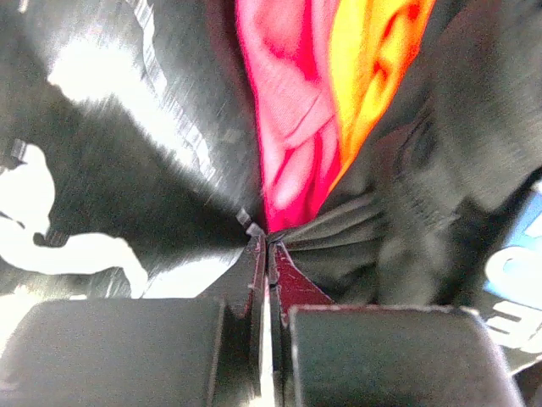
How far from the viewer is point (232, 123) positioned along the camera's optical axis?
0.123 metres

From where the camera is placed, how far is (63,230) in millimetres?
100

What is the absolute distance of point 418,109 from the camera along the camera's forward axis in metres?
0.139

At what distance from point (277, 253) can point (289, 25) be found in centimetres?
8.1

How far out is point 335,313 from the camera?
4.1 cm

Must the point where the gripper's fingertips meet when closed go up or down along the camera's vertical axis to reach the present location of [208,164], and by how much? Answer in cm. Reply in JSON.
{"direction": "up", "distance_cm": 3.5}

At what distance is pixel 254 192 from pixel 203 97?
4.5 centimetres

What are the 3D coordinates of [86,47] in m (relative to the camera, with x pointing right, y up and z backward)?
(-0.050, 0.043, -0.088)

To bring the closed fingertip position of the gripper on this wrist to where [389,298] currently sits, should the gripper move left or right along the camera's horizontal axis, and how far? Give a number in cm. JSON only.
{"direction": "right", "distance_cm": 5.8}

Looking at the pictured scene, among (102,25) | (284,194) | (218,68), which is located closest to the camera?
(102,25)

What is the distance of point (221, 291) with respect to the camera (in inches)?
3.42

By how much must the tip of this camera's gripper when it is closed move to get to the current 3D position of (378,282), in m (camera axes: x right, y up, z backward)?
(0.053, -0.017, -0.007)

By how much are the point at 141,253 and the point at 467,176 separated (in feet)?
0.423

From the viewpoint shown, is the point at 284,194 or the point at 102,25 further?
the point at 284,194

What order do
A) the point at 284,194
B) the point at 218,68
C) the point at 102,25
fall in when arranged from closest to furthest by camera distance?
the point at 102,25 < the point at 218,68 < the point at 284,194

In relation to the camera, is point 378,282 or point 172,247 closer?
point 172,247

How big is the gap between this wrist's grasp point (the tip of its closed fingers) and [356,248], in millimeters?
41

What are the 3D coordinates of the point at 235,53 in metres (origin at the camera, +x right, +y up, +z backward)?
(-0.013, 0.053, -0.114)

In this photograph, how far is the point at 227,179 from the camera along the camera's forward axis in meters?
0.130

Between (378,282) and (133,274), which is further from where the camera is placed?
(378,282)

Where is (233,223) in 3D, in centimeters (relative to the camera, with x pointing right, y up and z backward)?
(-1.6, -0.7, -14.0)

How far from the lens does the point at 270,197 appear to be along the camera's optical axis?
0.137 metres

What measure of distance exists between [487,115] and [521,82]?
0.014 m

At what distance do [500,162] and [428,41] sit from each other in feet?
0.190

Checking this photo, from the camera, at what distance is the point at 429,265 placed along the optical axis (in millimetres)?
144

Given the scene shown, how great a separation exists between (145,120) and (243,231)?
0.062 meters

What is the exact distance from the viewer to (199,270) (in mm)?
137
